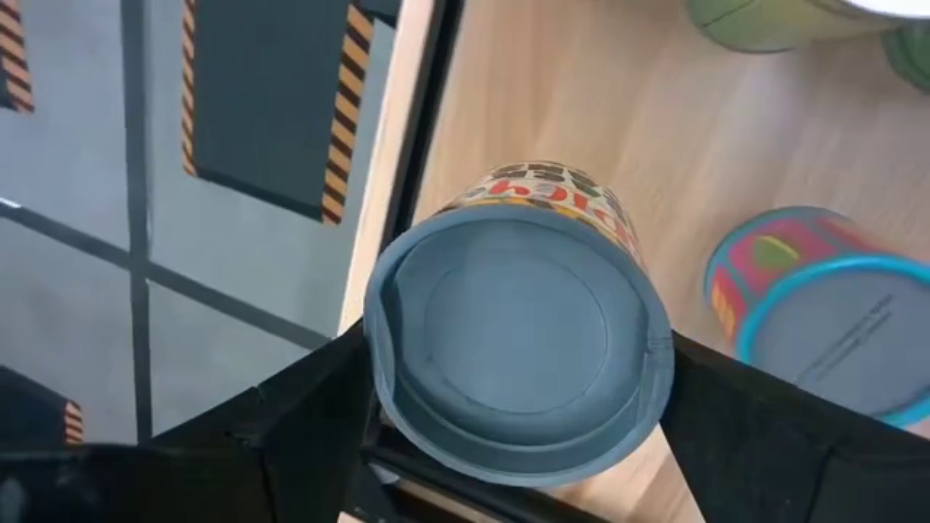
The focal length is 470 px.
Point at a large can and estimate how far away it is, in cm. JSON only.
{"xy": [518, 331], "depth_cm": 10.0}
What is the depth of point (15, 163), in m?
1.497
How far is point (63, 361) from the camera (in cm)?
179.7
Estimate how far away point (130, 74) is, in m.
1.270
